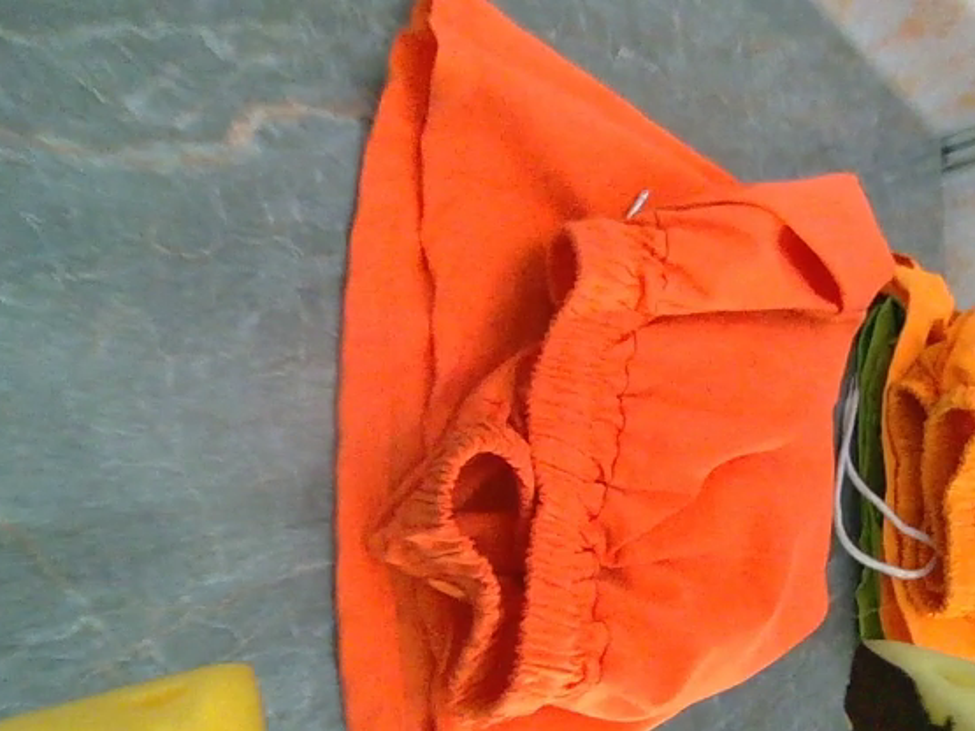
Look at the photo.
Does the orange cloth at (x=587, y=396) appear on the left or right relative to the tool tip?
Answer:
right
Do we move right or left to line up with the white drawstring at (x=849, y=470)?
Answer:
right
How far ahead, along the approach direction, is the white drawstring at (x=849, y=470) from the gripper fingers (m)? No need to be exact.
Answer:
0.36 meters
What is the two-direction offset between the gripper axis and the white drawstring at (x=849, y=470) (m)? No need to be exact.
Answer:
0.21 meters right and 0.17 meters down
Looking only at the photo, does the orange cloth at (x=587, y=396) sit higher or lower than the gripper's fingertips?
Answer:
higher
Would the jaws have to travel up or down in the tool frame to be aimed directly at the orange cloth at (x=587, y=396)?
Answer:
down
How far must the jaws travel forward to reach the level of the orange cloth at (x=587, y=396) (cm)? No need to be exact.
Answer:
17 centimeters
